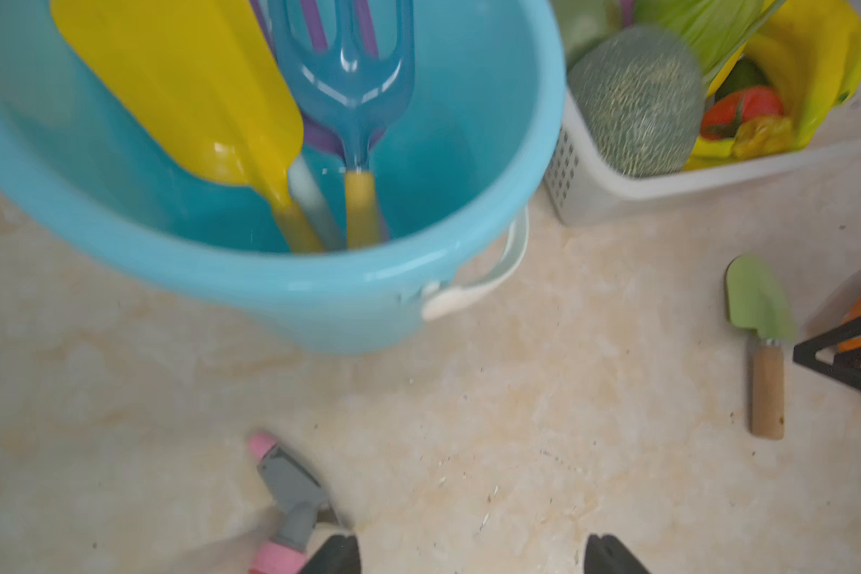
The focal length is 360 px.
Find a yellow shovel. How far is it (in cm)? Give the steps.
Pixel: (178, 92)
Opposite edges: (162, 146), (269, 50)
Apparent span = sqrt((269 - 162)^2 + (146 - 50)^2) = 144 px
Actual span: about 6.5 cm
Depth = focal length * actual span / apparent span = 360 * 6.5 / 144 = 16.2 cm
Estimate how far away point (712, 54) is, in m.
0.29
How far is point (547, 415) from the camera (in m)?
0.30
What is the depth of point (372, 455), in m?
0.27
